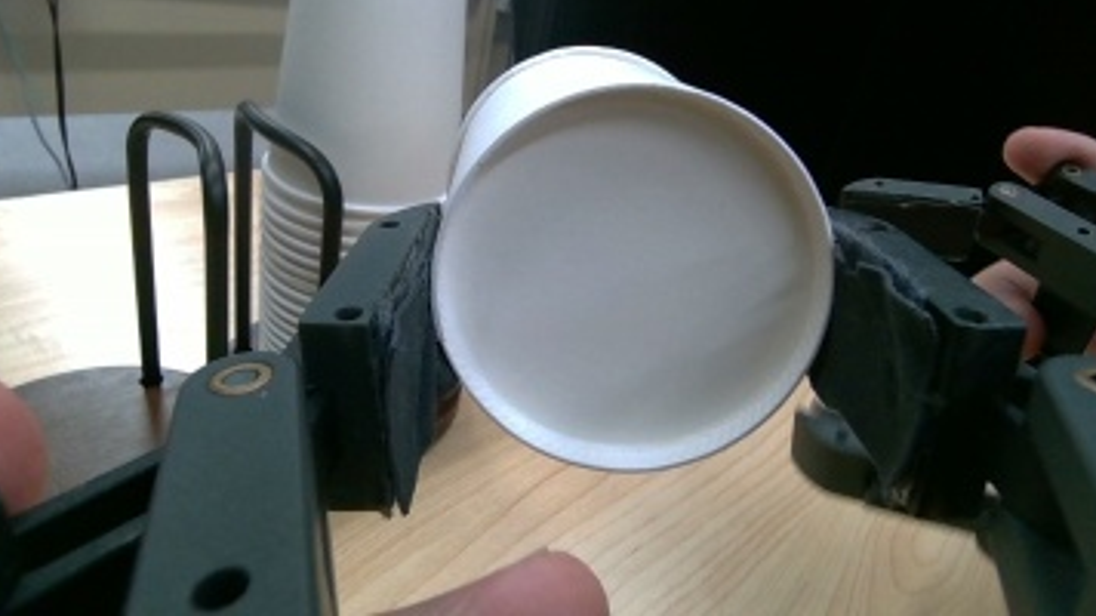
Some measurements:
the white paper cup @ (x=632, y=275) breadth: 0.056 meters
